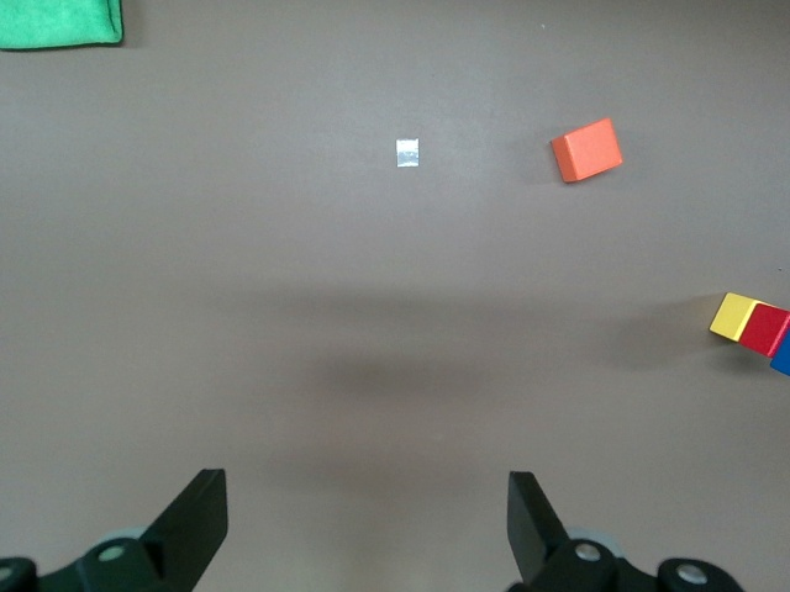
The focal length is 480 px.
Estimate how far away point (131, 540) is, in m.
0.109
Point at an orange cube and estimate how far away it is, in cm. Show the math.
Location: (588, 151)
Opposite edges: (579, 129), (595, 173)
Apparent size = sqrt((595 - 579)**2 + (173 - 129)**2) = 47 px
Physical size ~ 4.8 cm
Distance = focal length * physical size / apparent size = 480 * 4.8 / 47 = 49.0 cm
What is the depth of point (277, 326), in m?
0.586
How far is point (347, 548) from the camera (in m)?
0.645
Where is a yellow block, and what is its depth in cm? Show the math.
Location: (736, 307)
Opposite edges: (725, 336), (745, 298)
Apparent size = sqrt((745 - 725)**2 + (336 - 298)**2) = 43 px
Physical size ~ 4.8 cm
Distance = focal length * physical size / apparent size = 480 * 4.8 / 43 = 53.6 cm
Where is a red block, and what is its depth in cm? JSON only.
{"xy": [769, 321], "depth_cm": 49.3}
